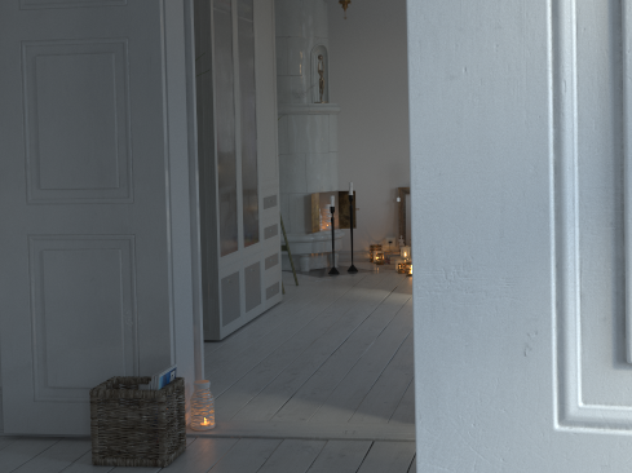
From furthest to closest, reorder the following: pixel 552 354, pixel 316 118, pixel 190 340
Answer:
pixel 316 118 → pixel 190 340 → pixel 552 354

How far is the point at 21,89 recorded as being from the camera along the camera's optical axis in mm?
4264

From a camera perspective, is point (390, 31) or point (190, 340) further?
point (390, 31)

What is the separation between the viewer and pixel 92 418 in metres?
4.00

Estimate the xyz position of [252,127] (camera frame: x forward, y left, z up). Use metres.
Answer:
(6.61, 0.36, 0.63)

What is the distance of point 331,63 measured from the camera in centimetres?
974

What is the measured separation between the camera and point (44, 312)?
4.34 m

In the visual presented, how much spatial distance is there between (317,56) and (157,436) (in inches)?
224

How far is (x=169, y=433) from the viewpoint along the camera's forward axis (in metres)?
4.04

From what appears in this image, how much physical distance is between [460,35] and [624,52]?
0.45 ft

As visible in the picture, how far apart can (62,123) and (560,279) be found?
3511 mm

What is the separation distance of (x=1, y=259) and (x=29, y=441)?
69 centimetres

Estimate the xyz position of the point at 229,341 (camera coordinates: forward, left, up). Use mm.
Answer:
(6254, 465, -566)

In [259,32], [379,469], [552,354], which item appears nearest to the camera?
[552,354]

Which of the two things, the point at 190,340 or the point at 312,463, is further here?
the point at 190,340

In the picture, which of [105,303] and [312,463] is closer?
[312,463]

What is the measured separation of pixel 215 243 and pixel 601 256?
17.4 ft

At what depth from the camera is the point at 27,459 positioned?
4.13m

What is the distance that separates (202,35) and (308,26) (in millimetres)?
3109

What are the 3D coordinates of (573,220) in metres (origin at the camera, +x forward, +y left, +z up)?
(0.94, -0.21, 0.01)

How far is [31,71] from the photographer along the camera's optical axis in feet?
14.0

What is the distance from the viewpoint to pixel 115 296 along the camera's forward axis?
14.0ft

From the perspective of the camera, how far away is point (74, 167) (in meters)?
4.25
